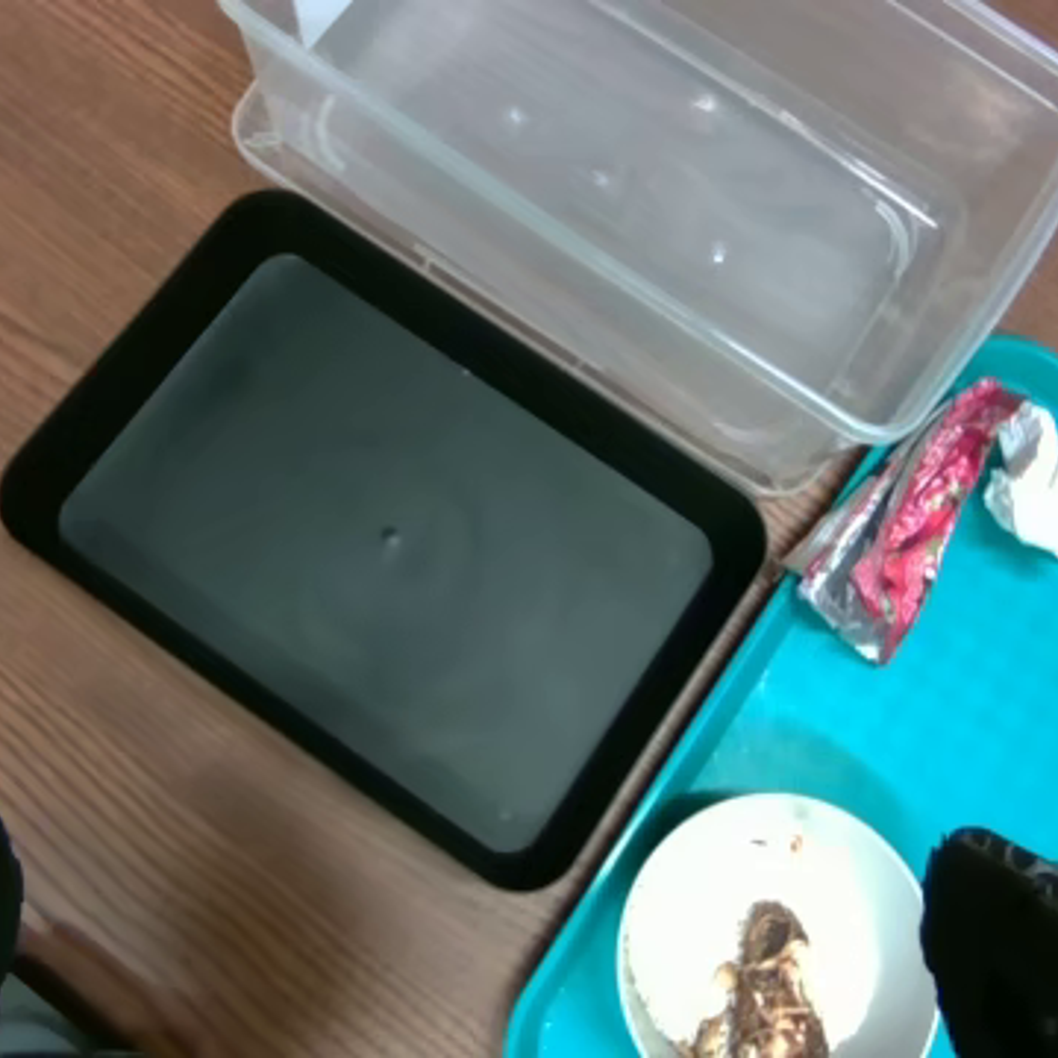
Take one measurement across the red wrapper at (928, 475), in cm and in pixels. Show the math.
Physical size ≈ 12.8 cm
Edges: (832, 620), (992, 380)
Size in the image = √((992 - 832)² + (620 - 380)²) = 288 px
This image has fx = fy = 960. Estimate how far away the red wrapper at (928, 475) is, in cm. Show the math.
Distance = focal length · physical size / size in the image = 960 · 12.8 / 288 = 42.7 cm
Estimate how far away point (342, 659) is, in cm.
40.3
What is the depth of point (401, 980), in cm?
37.7
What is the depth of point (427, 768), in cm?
39.5
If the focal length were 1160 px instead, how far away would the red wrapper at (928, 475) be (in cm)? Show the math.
Distance = focal length · physical size / size in the image = 1160 · 12.8 / 288 = 51.6 cm
